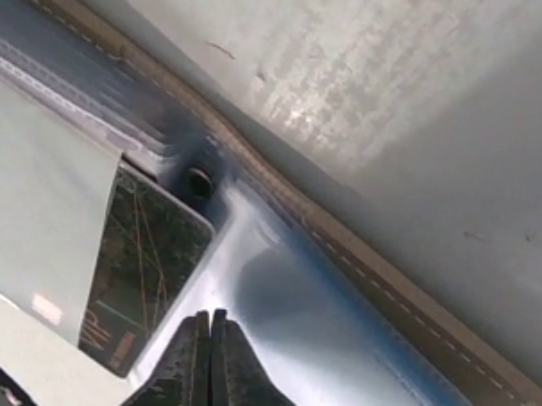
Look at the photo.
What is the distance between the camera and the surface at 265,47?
11.9 cm.
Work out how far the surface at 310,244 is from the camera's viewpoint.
13.0 cm.
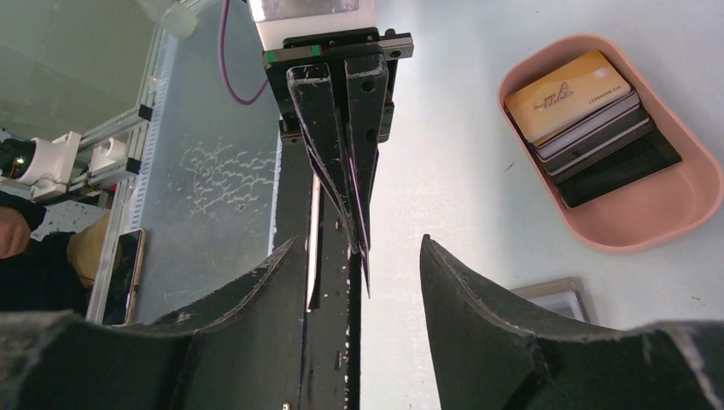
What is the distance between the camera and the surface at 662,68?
31.6 cm.
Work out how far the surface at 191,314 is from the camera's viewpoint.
7.6 cm.
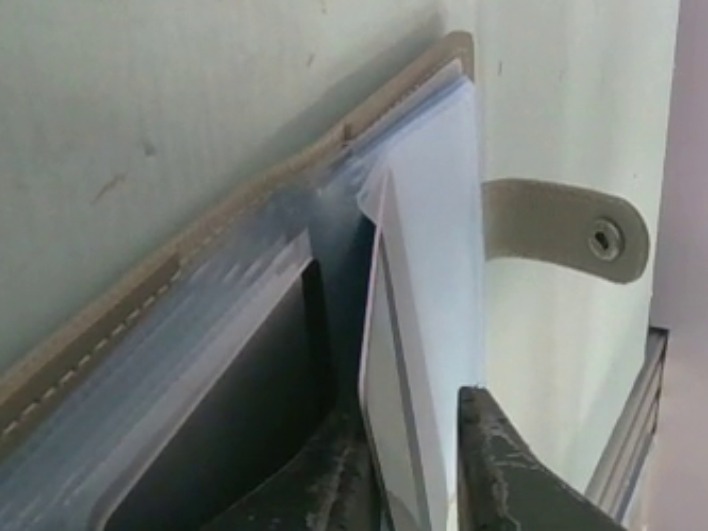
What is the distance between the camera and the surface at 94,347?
10.3 cm.
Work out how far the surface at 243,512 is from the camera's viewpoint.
9.3 cm.
